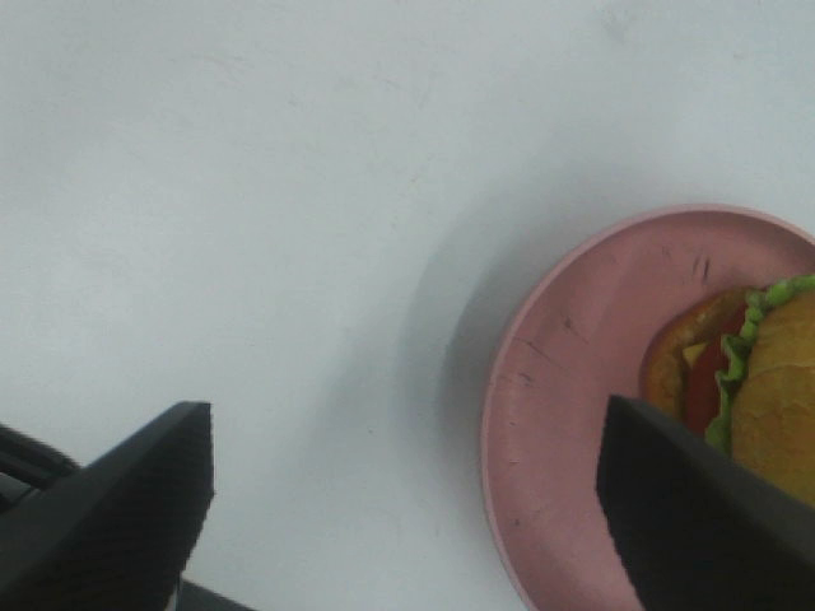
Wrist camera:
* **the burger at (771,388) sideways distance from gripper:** Right by 12.7 centimeters.
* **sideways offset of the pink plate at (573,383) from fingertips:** Right by 7.8 centimeters.
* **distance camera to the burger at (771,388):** 22.2 centimeters.
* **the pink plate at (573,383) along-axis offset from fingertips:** 14.9 centimeters.
